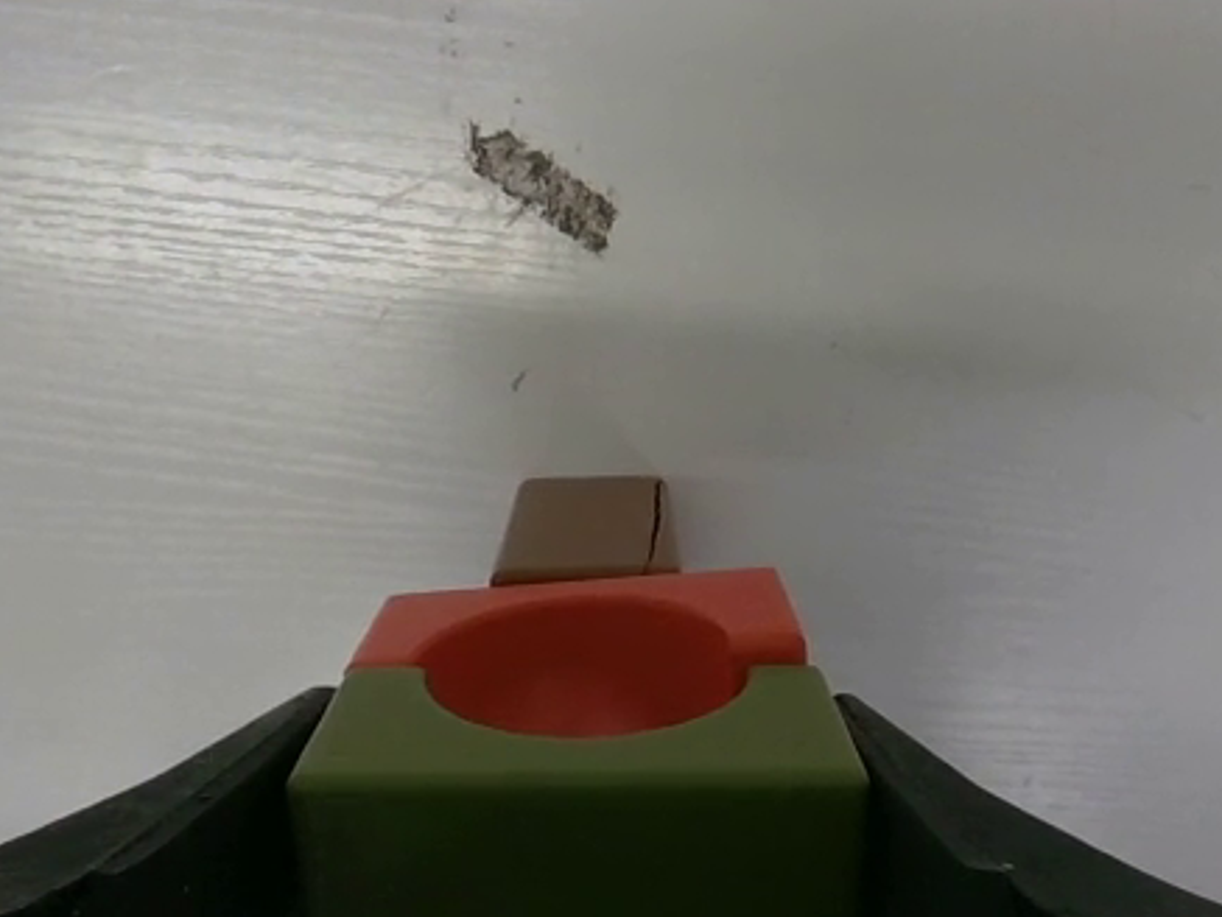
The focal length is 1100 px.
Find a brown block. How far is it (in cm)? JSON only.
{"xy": [574, 526], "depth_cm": 18.9}
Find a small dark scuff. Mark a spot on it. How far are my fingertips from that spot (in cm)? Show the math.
Where the fingertips would meet: at (577, 717), depth ~ 14.9 cm
Small dark scuff: at (504, 163), depth ~ 20.3 cm
Forward = object depth - fingertip depth = 20.3 - 14.9 = 5.4 cm
Right of the fingertips ~ -1.6 cm
Down from the fingertips ~ -9.5 cm
Straight-line distance = sqrt(forward**2 + right**2 + down**2) = sqrt(5.4**2 + (-1.6)**2 + (-9.5)**2) = 11.0 cm
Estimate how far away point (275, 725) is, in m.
0.126
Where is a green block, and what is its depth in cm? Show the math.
Location: (666, 870)
Opposite edges: (300, 841), (860, 838)
Apparent size = sqrt((860 - 300)**2 + (841 - 838)**2) = 560 px
Real size ~ 5.7 cm
Distance = focal length * real size / apparent size = 1100 * 5.7 / 560 = 11.2 cm
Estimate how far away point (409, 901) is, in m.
0.113
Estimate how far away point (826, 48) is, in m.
0.197
